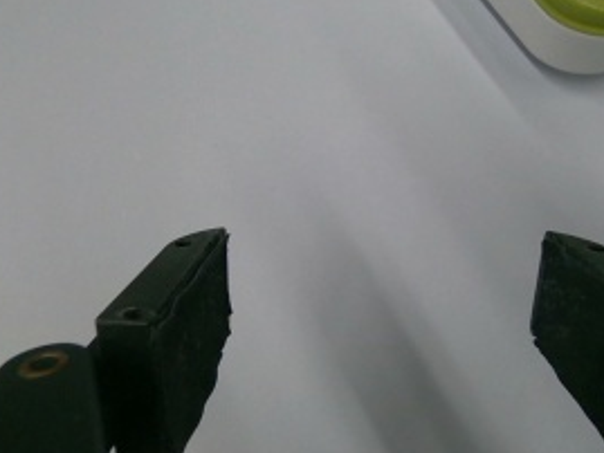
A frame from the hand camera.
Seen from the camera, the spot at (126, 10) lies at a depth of 20.8 cm.
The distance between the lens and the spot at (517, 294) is 14.1 cm.
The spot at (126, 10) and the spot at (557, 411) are 21.6 cm apart.
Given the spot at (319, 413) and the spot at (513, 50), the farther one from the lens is the spot at (513, 50).
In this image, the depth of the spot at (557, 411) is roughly 13.0 cm.
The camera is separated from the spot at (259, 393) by 14.7 cm.
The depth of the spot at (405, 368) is 14.1 cm.
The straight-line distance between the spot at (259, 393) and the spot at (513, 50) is 14.4 cm.
